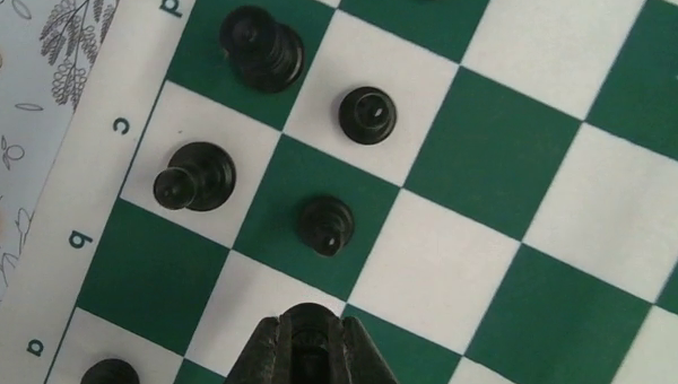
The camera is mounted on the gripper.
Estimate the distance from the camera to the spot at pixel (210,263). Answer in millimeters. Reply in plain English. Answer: I'd estimate 143 mm.
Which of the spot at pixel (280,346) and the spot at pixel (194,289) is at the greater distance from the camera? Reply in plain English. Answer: The spot at pixel (194,289) is the farther one.
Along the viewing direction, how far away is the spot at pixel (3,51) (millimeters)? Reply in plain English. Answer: Roughly 134 mm.
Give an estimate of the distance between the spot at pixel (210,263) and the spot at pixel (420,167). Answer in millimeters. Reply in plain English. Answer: Roughly 67 mm.
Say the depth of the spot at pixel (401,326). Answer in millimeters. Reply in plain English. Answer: Around 146 mm.
